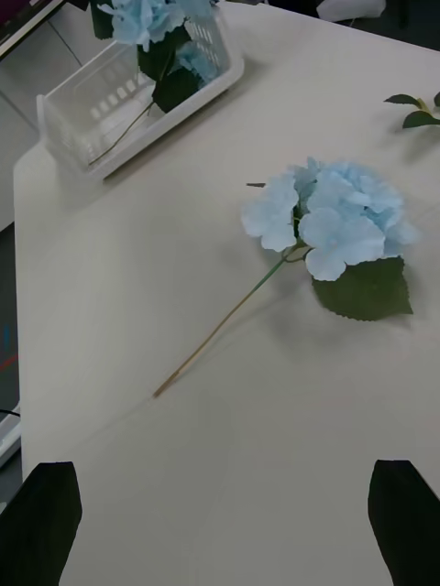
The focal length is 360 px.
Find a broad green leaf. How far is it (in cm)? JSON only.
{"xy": [384, 287], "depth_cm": 33.1}
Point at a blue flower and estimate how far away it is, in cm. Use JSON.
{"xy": [272, 216], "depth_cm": 31.3}
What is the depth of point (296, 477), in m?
0.29
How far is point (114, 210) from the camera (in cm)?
62.3
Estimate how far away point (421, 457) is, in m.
0.26
